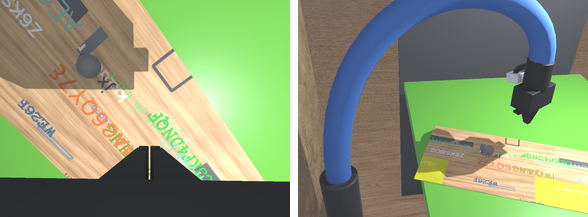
(1) Which sits further from the lens, point <172, 98> or the ball at <88, 66>?
Solution: Point <172, 98>
(2) Camera-to-point <44, 5> range?
Solution: About 181 mm
(3) So how far away from us is point <97, 56> in this picture?
Solution: About 194 mm
(4) For the log: distance between the ball at <88, 66> and point <202, 79>?
Solution: About 131 mm
(5) Check: point <202, 79> nearer than 90 mm to camera? Return a boolean.
Solution: False
(6) How far does the camera sit from point <157, 59>?
Solution: About 192 mm
